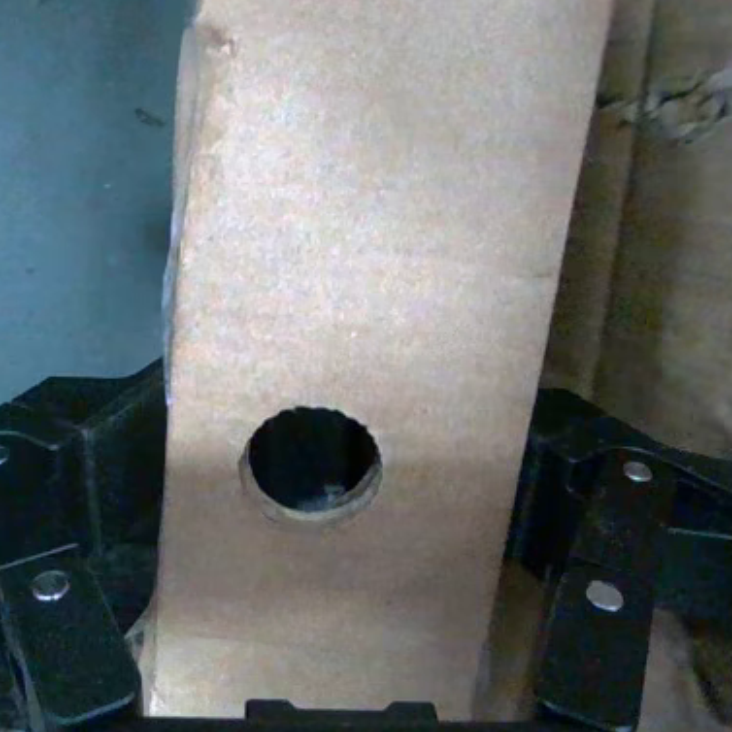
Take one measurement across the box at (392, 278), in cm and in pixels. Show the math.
Physical size ≈ 5.3 cm
Edge pixels: (174, 253), (554, 298)
Apparent size = √((554 − 174)² + (298 − 253)²) = 383 px
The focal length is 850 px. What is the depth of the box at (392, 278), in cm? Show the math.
Distance from the camera = focal length × physical size ÷ apparent size = 850 × 5.3 ÷ 383 = 11.8 cm
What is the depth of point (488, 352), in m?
0.12
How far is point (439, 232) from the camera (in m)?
0.12
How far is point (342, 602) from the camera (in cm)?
12.6
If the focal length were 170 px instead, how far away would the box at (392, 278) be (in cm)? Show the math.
Distance from the camera = focal length × physical size ÷ apparent size = 170 × 5.3 ÷ 383 = 2.4 cm
